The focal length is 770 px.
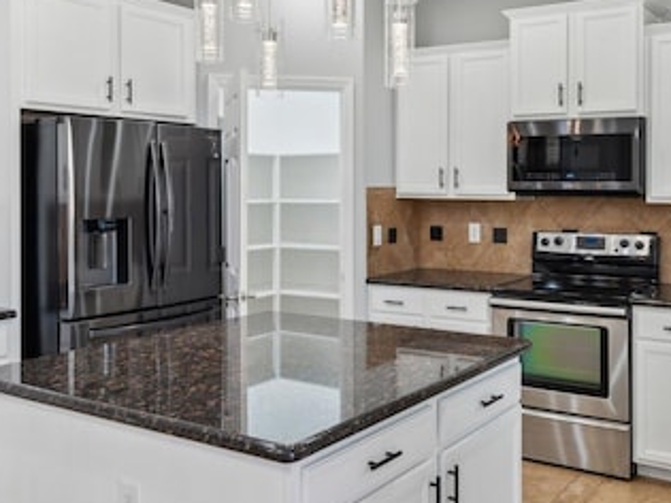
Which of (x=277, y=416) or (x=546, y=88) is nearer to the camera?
(x=277, y=416)

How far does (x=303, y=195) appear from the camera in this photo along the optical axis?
15.3 ft

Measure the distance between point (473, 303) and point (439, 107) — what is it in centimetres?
125

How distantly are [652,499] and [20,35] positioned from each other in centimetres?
357

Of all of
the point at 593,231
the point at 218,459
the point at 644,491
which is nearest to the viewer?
the point at 218,459

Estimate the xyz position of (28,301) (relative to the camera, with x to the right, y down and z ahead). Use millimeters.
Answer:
(-1350, 211, 3650)

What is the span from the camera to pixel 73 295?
3561 millimetres

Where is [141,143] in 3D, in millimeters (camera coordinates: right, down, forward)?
(-906, -518, 3745)

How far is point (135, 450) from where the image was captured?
195cm

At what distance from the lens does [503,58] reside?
4.29 meters

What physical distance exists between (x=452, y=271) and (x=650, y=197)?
1.40 m

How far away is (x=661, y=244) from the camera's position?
4076 mm

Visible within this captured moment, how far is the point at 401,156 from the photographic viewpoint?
476cm

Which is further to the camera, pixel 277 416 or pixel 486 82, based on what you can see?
pixel 486 82

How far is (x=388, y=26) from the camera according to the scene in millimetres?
2124

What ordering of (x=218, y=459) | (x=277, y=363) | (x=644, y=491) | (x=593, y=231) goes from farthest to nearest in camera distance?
(x=593, y=231), (x=644, y=491), (x=277, y=363), (x=218, y=459)

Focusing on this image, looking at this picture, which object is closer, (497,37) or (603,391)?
(603,391)

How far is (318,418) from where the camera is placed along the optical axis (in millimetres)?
1798

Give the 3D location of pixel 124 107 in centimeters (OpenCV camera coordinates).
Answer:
(-106, -74, 401)

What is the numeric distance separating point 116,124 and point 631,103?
2.53 meters

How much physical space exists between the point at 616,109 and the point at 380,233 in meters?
1.62

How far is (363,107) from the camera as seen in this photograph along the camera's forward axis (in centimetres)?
453

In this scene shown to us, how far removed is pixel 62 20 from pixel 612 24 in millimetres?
2709
